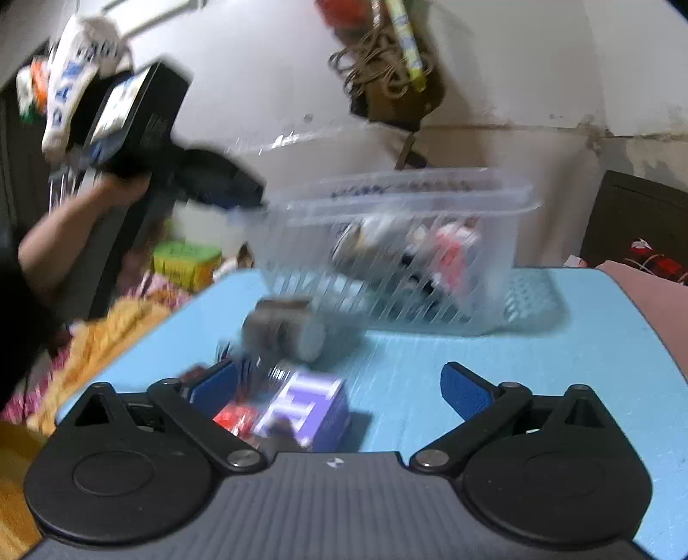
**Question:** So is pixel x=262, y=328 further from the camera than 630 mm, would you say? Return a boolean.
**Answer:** false

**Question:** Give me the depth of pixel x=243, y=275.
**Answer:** around 512 mm

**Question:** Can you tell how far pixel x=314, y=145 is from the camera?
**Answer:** around 1044 mm

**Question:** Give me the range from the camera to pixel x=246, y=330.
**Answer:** around 273 mm

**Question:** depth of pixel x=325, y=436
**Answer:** around 162 mm

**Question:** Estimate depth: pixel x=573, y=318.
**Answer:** around 258 mm

